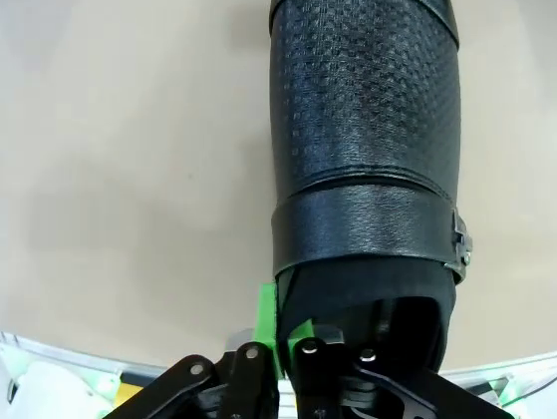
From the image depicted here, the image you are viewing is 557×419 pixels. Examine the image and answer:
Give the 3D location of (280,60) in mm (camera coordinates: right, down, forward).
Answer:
(1, -52, 120)

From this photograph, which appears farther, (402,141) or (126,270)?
(126,270)

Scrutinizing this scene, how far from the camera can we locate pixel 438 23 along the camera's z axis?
0.122m

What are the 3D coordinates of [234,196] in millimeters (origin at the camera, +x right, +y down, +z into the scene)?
(-23, -7, 191)

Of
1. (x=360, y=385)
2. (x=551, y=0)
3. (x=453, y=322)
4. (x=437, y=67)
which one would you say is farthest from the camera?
(x=453, y=322)

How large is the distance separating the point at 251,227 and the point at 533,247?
19.3 cm

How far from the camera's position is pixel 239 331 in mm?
226

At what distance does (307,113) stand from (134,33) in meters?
0.108

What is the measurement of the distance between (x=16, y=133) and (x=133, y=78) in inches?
3.43

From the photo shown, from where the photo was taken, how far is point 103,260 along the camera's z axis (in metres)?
0.208

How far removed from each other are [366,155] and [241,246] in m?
0.116

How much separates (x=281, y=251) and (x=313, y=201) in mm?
20

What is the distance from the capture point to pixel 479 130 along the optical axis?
0.176 meters

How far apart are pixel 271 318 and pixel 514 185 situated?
170 mm

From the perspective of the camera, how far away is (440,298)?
0.102 metres

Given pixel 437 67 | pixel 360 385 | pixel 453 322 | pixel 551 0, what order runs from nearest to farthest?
1. pixel 360 385
2. pixel 437 67
3. pixel 551 0
4. pixel 453 322

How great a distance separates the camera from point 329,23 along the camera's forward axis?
0.383 feet

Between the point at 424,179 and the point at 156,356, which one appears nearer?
the point at 424,179

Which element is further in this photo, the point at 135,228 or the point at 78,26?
the point at 135,228

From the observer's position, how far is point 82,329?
233 mm

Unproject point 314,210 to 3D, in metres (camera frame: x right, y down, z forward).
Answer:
(0.011, 0.000, 0.107)

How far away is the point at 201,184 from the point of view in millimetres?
189

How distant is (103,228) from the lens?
199 millimetres
